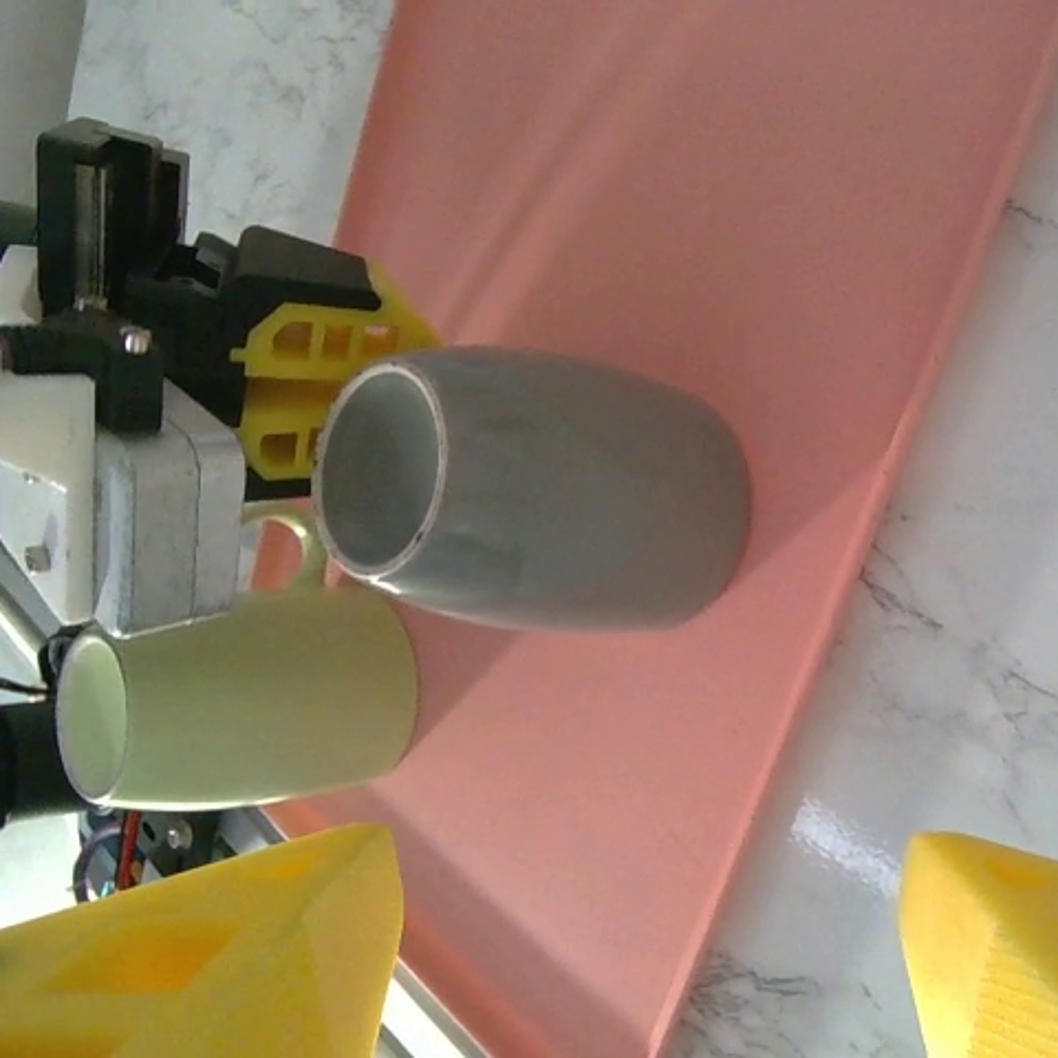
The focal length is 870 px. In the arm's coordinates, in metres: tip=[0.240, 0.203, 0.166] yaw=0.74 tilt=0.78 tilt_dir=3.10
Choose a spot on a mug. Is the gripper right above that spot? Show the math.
Mug: pixel (501, 486)
Spot straight below the gripper: (1005, 721)
Gap right in the image ≈ -0.087 m
Gap up in the image ≈ 0.056 m
Image right, in the arm's axes = (cos(yaw), sin(yaw)) = (cos(0.74), sin(0.74)) = (0.738, 0.674)
Image up, in the arm's axes = (-sin(yaw), cos(yaw)) = (-0.674, 0.738)
Move = gap right × image right + gap up × image up = -0.087 × (0.738, 0.674) + 0.056 × (-0.674, 0.738) = (-0.102, -0.017) m
New position = tip + move = (0.240, 0.203) + (-0.102, -0.017) = (0.138, 0.186) m
Distance to move = √((-0.102)² + (-0.017)²) = 0.103 m
Lined up (within 0.02 m)? 0.103 ≥ 0.02, so no
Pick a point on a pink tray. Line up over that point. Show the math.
Pink tray: pixel (737, 199)
Spot straight below the gripper: (1005, 721)
Gap right in the image ≈ -0.071 m
Gap up in the image ≈ 0.153 m
Image right, in the arm's axes = (cos(yaw), sin(yaw)) = (cos(0.74), sin(0.74)) = (0.738, 0.674)
Image up, in the arm's axes = (-sin(yaw), cos(yaw)) = (-0.674, 0.738)
Move = gap right × image right + gap up × image up = -0.071 × (0.738, 0.674) + 0.153 × (-0.674, 0.738) = (-0.156, 0.065) m
New position = tip + move = (0.240, 0.203) + (-0.156, 0.065) = (0.084, 0.268) m
Distance to move = √((-0.156)² + 0.065²) = 0.169 m
Lined up to begin with (within 0.02 m)? 0.169 ≥ 0.02, so no
